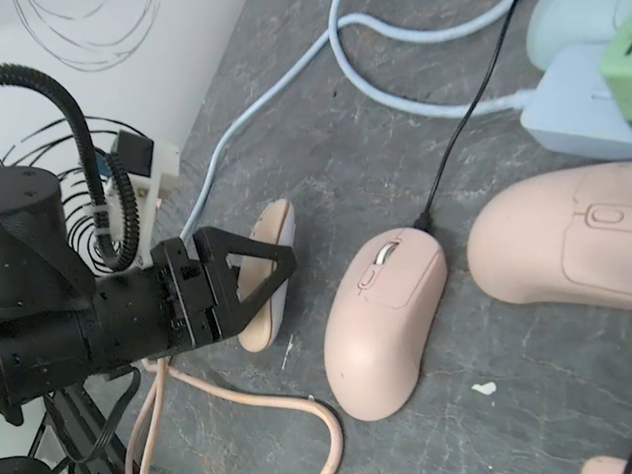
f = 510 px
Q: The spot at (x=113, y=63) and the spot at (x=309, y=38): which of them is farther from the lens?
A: the spot at (x=113, y=63)
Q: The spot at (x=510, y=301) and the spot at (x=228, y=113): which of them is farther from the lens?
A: the spot at (x=228, y=113)
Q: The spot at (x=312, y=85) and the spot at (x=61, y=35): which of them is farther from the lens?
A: the spot at (x=61, y=35)
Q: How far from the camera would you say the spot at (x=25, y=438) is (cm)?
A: 61.6 cm
